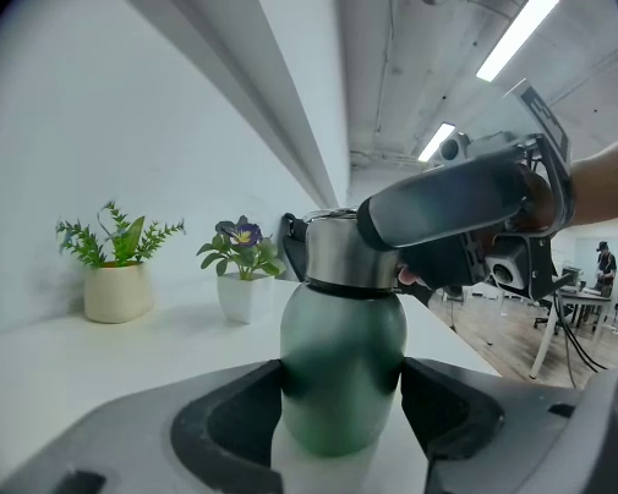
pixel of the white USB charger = no white USB charger in view
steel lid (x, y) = [338, 253]
